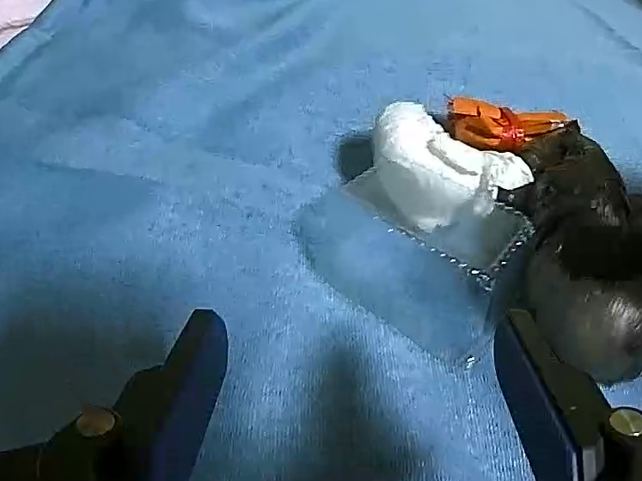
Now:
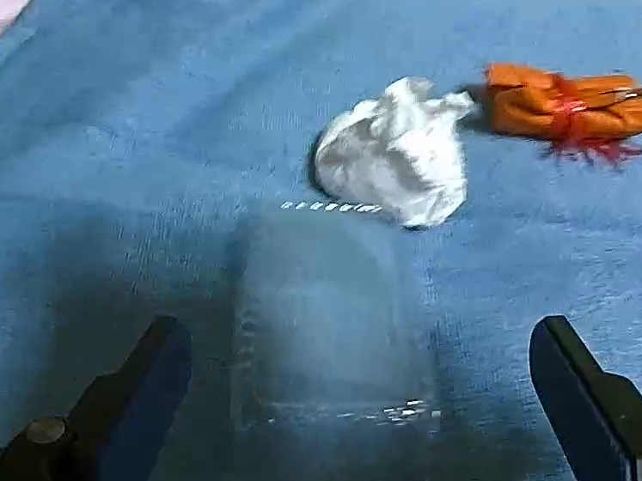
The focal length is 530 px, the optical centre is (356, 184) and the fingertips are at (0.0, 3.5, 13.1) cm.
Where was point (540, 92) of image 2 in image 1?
[490, 120]
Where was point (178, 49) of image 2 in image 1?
[195, 64]
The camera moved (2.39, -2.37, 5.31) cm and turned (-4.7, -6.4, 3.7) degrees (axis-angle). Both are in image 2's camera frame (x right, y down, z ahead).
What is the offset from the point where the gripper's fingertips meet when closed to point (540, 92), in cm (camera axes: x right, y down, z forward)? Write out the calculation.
In image 1: (490, 120)
Lens distortion: too large to triangulate
Depth by eye ~ 19.8 cm
Right of the camera ~ 7.3 cm
Down from the camera ~ -3.6 cm
From the fingertips = (right, down, depth) - fingertips = (7.3, -3.6, 19.8) - (0.0, 3.5, 13.1) = (7.3, -7.1, 6.7) cm
Would the fingertips close on that exact spot? no
